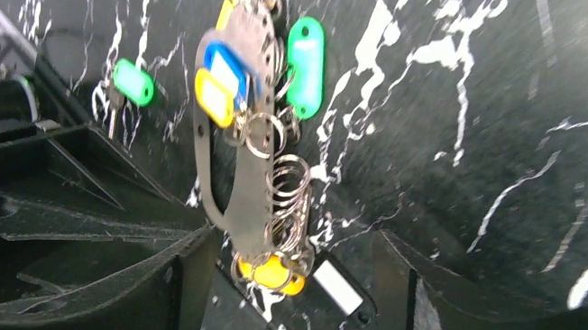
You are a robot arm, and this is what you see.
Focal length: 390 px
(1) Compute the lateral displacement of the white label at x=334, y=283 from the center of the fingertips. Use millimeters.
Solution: Approximately 20 millimeters right.
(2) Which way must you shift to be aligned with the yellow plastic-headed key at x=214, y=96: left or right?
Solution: left
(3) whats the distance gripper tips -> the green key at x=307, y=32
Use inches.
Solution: roughly 4.3 inches
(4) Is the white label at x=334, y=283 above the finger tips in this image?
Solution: No.
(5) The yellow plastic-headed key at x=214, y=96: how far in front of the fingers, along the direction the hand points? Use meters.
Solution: 0.102 meters.
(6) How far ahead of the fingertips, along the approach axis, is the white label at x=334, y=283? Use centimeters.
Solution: Something like 1.7 centimeters.
